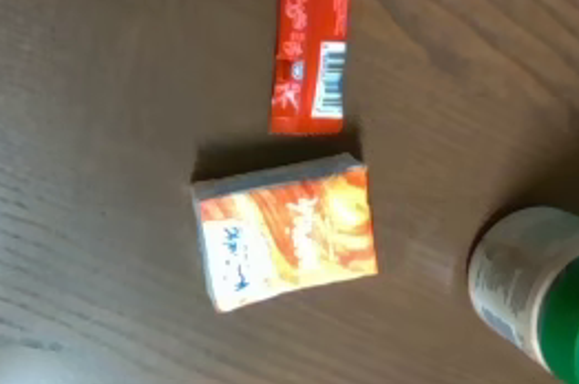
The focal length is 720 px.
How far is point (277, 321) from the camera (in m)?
0.34
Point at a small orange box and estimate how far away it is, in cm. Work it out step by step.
Pixel: (288, 221)
Endpoints: (203, 249), (370, 216)
Apparent size = sqrt((370 - 203)**2 + (249 - 216)**2) = 170 px
Physical size ~ 7.2 cm
Depth = focal length * physical size / apparent size = 720 * 7.2 / 170 = 30.5 cm
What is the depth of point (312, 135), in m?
0.32
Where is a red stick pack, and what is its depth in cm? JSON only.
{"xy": [297, 80], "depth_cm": 30.4}
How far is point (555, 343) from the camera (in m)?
0.29
